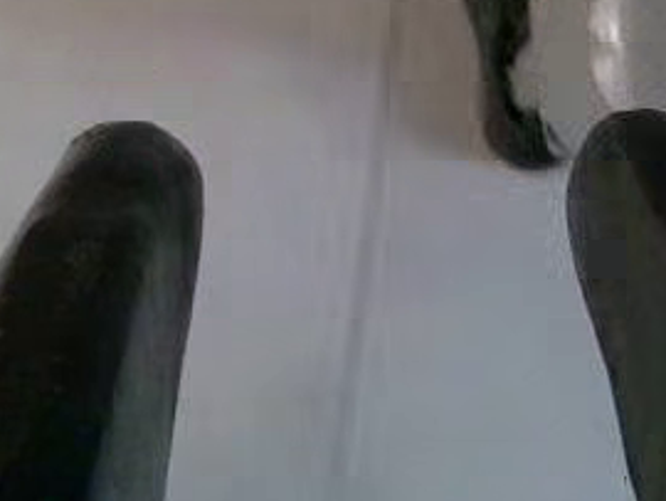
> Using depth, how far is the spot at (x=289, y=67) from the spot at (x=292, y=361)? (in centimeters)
19.8 cm
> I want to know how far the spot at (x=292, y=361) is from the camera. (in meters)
0.681 m
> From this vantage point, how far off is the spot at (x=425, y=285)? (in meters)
0.660 m
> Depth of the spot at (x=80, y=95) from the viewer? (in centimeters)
60.7 cm
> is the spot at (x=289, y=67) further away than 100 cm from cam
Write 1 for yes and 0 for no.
0
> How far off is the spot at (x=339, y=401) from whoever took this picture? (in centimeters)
69.2 cm
